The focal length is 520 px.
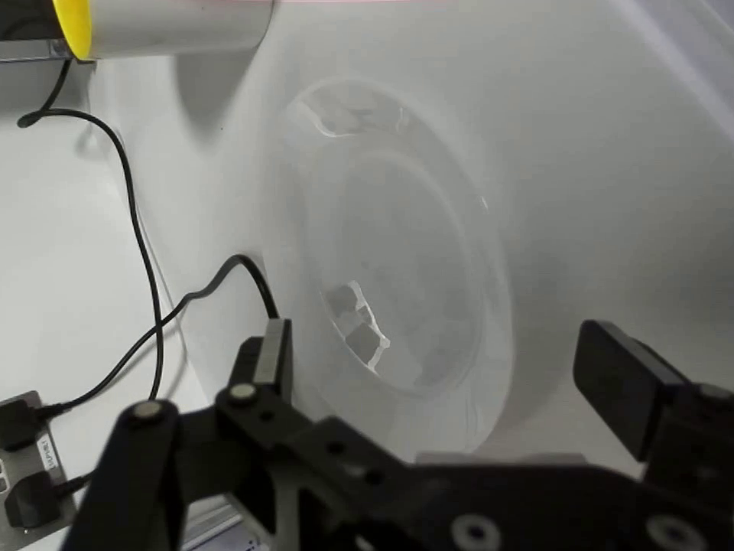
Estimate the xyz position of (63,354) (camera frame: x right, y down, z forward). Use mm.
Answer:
(-340, 89, 563)

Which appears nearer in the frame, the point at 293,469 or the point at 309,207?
the point at 293,469

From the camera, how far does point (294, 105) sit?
0.840ft

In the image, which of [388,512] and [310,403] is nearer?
[388,512]

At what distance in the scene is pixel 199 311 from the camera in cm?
53.2

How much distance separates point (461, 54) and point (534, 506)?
0.164 m

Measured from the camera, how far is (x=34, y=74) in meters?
0.703

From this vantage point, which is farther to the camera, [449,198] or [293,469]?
[449,198]

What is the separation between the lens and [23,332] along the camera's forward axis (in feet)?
1.831

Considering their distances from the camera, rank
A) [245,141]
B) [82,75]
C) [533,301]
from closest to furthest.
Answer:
[533,301] → [245,141] → [82,75]

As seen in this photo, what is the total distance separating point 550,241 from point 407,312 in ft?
0.285

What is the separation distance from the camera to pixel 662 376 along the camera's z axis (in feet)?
0.405

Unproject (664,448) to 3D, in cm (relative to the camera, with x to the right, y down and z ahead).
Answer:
(5.2, 3.0, 9.6)

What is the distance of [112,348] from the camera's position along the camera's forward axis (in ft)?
1.923

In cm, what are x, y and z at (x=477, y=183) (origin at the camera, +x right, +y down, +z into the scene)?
(4.2, -3.5, 20.2)

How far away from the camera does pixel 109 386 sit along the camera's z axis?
1.855 ft

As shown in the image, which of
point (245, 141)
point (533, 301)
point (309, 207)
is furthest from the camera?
point (245, 141)

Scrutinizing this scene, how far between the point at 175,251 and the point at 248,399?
18.39 inches

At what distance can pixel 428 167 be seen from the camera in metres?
0.219

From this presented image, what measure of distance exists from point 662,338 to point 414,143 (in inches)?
4.51

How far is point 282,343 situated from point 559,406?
11.8 centimetres

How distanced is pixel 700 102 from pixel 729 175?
20 mm

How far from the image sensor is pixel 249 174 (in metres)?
0.355
